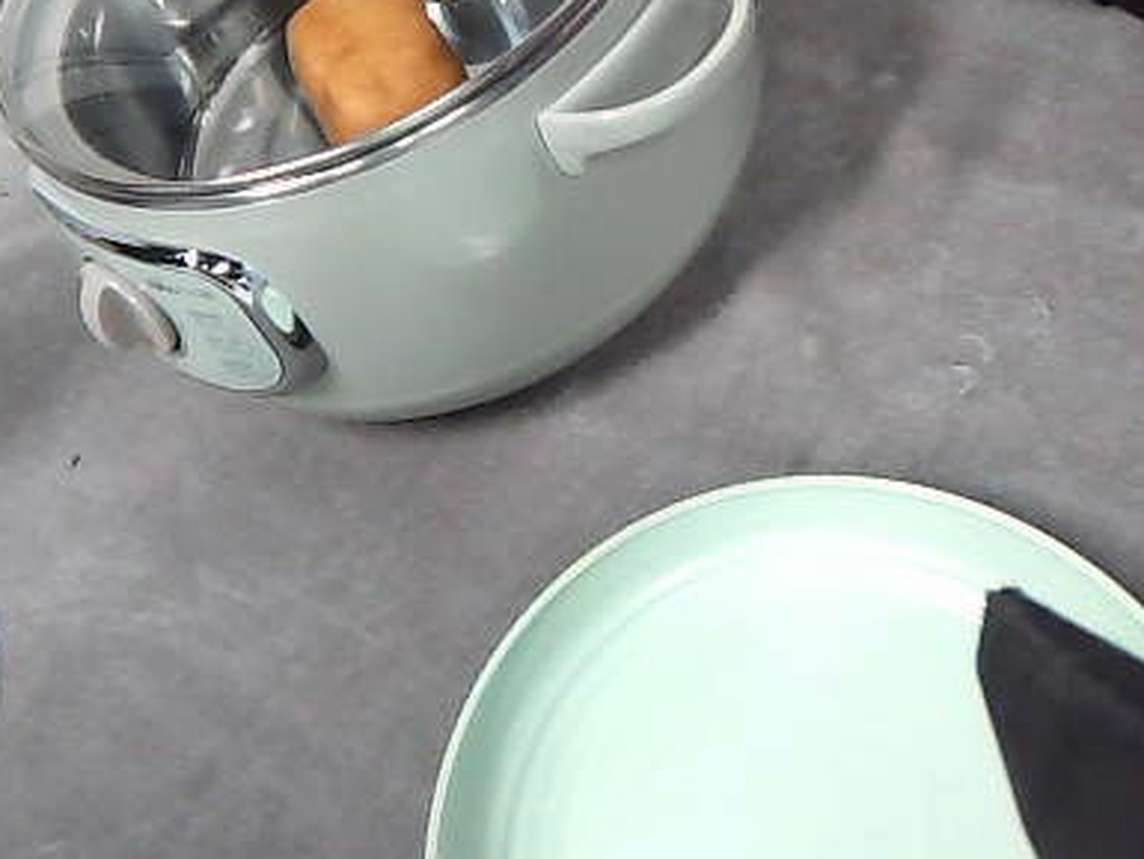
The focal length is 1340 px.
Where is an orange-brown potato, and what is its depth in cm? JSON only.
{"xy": [372, 57], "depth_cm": 44.4}
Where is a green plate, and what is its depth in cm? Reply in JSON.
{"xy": [729, 809], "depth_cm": 35.7}
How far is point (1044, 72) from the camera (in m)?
0.469
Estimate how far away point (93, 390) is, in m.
0.538
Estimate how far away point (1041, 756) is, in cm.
10.6
